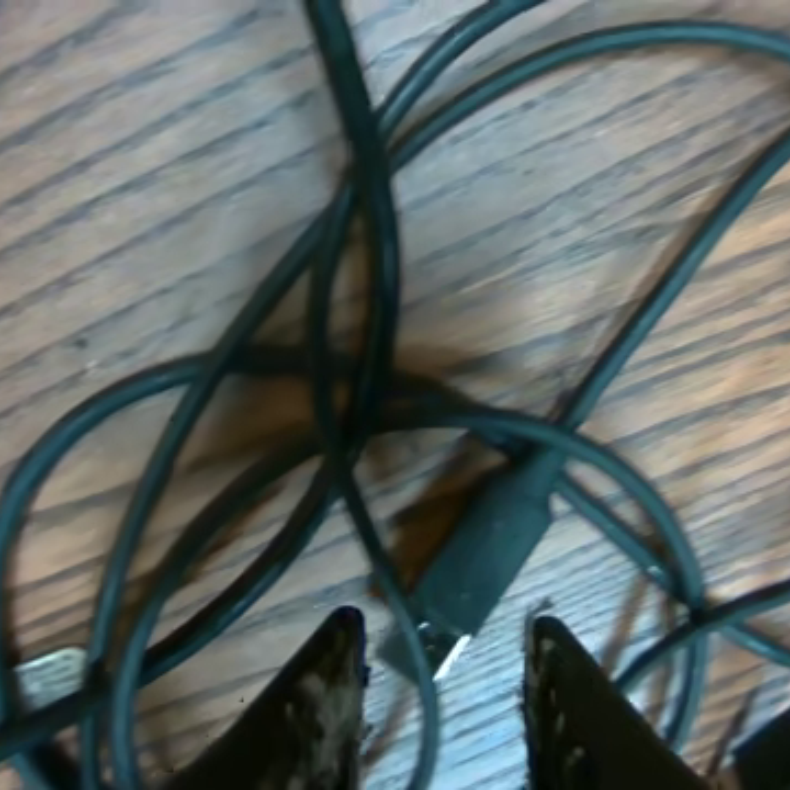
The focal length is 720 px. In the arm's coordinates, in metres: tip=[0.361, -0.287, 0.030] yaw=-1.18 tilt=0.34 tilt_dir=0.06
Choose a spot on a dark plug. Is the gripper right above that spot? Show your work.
Dark plug: at (488, 547)
Where the gripper would land: (432, 573)
Error right in the picture: about 0.010 m
Error up in the picture: about 0.005 m
Picture right, in the arm's axes = (cos(yaw), sin(yaw)) = (cos(-1.18), sin(-1.18)) = (0.381, -0.925)
Picture up, in the arm's axes = (-sin(yaw), cos(yaw)) = (0.925, 0.381)
Move = error right * picture right + error up * picture up = 0.010 * (0.381, -0.925) + 0.005 * (0.925, 0.381) = (0.008, -0.007) m
New position = tip + move = (0.361, -0.287) + (0.008, -0.007) = (0.369, -0.294) m
Length of the move = sqrt(0.008^2 + (-0.007)^2) = 0.011 m
Lined up (within 0.02 m)? 0.011 < 0.02, so yes
